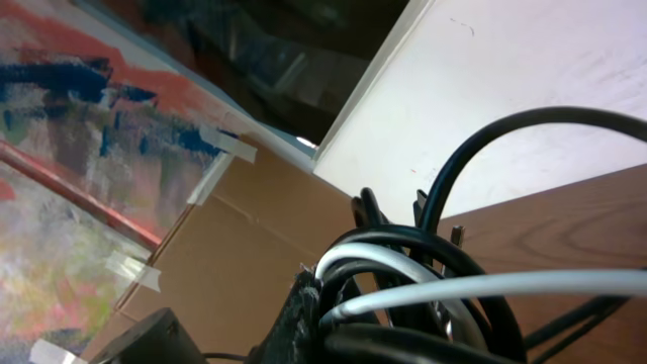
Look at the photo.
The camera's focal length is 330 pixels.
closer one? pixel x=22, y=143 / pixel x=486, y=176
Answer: pixel x=486, y=176
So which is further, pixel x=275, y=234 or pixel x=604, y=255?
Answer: pixel x=275, y=234
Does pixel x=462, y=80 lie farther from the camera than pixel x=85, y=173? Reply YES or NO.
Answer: NO
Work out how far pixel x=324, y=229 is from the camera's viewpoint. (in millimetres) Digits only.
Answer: 1027
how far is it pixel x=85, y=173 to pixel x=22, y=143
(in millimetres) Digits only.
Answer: 183
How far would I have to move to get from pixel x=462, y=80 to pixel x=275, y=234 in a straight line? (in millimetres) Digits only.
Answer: 692
